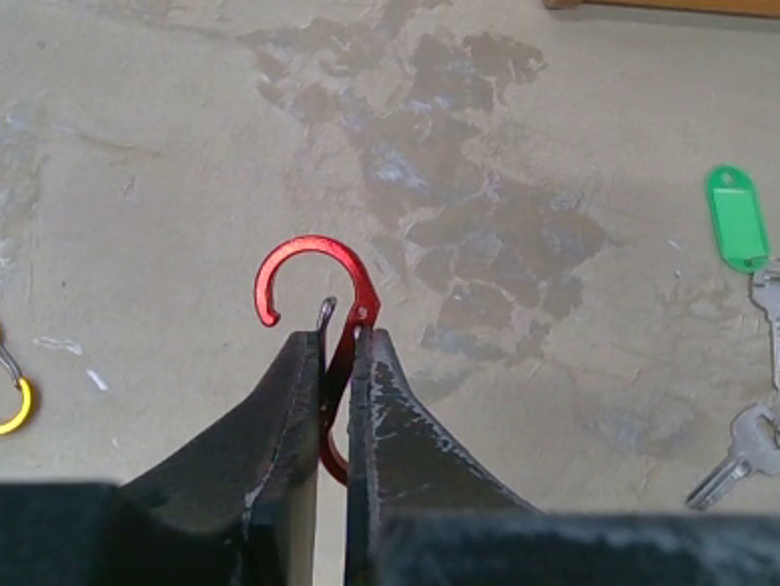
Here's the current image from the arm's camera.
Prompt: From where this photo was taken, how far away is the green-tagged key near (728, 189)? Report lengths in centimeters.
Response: About 33.8 cm.

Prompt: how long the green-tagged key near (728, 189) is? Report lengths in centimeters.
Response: About 4.9 cm.

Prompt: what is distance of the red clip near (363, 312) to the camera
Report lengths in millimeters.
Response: About 145 mm.

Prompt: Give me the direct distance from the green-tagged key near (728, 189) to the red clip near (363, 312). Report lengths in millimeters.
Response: About 248 mm.

